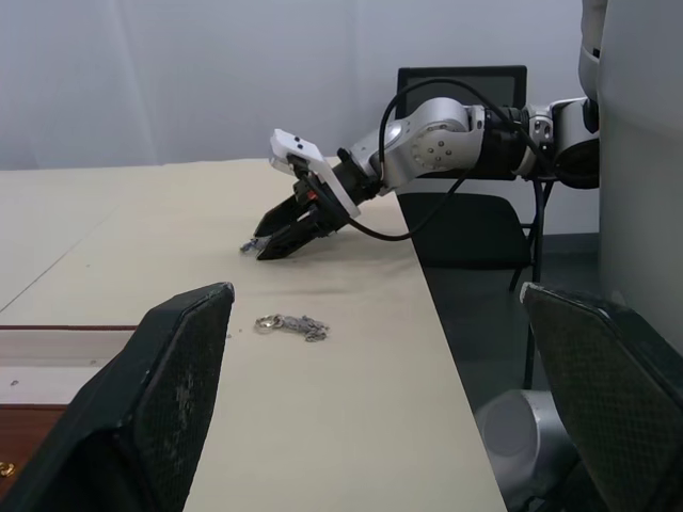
I need to know: is the spot at 604,437 over 10cm from the camera? Yes or no? -> No.
Camera distance of the spot at 392,354? In centimetres, please. -> ~31.6cm.
Would you say the spot at 582,416 sits under 10cm away from the camera? Yes or no? -> Yes.
Is the spot at 544,292 more remote from the camera than the spot at 350,213? Yes or no? -> No.
Which of the spot at 526,254 and the spot at 616,409 is at the front, depth-wise? -> The spot at 616,409.
